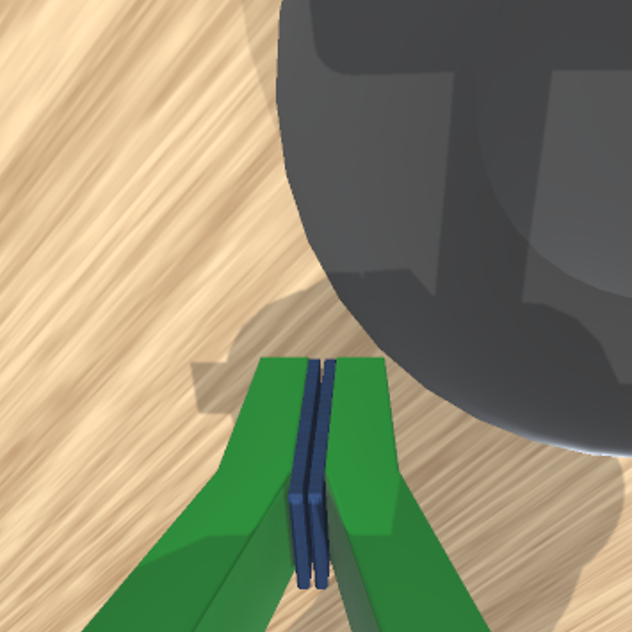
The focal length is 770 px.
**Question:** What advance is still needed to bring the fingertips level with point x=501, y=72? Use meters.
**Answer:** It's 0.050 meters.

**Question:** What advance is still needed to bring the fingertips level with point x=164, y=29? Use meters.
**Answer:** It's 0.055 meters.

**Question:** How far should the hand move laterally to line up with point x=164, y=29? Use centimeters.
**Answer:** That's 3.1 centimeters left.

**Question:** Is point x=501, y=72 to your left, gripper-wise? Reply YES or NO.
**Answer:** NO.

